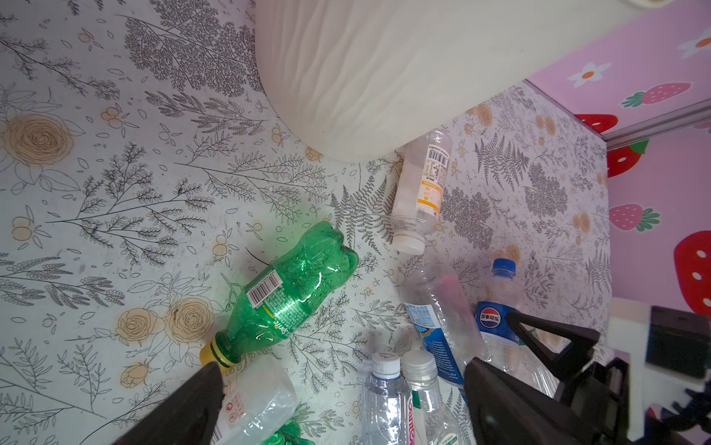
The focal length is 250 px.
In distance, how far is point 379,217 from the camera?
337 millimetres

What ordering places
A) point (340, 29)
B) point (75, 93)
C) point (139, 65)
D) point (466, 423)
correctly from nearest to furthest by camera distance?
point (340, 29) → point (75, 93) → point (139, 65) → point (466, 423)

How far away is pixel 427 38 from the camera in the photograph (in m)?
0.13

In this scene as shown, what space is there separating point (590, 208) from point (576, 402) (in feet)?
1.87

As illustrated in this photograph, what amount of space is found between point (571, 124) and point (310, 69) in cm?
69.1

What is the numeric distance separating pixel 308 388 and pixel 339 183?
22.4cm

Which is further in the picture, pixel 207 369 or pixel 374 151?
pixel 374 151

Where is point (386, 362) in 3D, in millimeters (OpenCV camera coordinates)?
(45, 134, 277)

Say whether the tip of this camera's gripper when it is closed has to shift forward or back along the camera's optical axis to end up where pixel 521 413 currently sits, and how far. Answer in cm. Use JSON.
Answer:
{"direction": "back", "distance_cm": 2.7}

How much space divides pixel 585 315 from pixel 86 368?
805 millimetres

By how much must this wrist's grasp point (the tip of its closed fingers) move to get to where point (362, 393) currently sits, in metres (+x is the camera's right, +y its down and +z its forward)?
(0.021, 0.126, 0.202)

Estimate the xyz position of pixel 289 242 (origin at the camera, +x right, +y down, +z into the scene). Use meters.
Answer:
(-0.064, 0.009, 0.282)

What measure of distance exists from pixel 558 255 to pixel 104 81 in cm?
73.5

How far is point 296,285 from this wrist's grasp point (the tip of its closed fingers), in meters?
0.13

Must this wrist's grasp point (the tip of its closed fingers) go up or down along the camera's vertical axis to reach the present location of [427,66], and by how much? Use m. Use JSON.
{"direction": "up", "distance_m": 0.144}

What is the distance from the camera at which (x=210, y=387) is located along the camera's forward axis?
0.275 ft

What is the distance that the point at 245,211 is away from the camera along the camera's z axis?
0.27 meters

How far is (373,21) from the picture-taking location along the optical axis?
0.14 metres

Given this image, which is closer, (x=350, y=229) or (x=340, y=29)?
(x=340, y=29)

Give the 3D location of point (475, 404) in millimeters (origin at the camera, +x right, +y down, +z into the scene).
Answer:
(45, 55, 86)

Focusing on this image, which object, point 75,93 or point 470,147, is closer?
point 75,93

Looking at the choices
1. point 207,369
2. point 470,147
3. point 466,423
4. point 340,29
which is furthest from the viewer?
point 470,147

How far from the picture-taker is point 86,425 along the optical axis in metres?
0.20

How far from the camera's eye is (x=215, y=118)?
0.26 meters

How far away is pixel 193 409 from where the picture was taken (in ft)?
0.24

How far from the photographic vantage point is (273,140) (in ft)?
0.93

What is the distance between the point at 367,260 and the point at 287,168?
0.15 metres
